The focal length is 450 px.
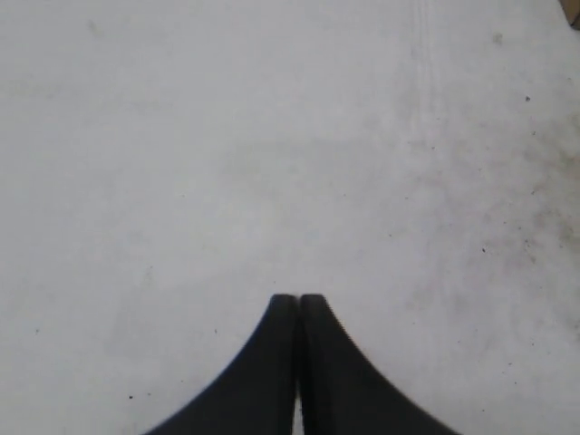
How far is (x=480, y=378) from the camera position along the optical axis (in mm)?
204

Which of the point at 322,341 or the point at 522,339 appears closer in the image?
the point at 322,341

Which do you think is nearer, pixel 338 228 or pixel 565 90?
pixel 338 228

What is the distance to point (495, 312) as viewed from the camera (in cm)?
22.1

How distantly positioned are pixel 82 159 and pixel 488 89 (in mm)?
252

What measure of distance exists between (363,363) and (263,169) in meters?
0.170

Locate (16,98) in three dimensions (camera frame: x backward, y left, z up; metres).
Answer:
(-0.245, 0.149, 0.054)

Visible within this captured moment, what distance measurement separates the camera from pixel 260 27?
297 mm

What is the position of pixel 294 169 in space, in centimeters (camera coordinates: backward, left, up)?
(-24.5, -0.2, 1.6)

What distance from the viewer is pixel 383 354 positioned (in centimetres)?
20.3

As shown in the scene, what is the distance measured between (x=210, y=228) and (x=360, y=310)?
0.082 m

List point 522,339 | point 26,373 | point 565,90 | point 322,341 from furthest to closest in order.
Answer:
1. point 565,90
2. point 522,339
3. point 26,373
4. point 322,341

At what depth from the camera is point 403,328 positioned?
210 mm

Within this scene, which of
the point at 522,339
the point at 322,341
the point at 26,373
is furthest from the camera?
the point at 522,339

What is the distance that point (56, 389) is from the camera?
17.8 cm

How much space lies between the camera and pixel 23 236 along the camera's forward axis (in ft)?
0.678

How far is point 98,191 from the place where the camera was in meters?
0.223

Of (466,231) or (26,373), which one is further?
(466,231)

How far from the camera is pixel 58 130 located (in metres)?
0.238

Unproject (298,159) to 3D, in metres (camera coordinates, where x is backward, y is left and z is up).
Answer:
(-0.249, -0.004, 0.022)

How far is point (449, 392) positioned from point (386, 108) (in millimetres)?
162

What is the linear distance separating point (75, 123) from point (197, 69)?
0.250 ft

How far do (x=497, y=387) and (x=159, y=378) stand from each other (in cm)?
14.9
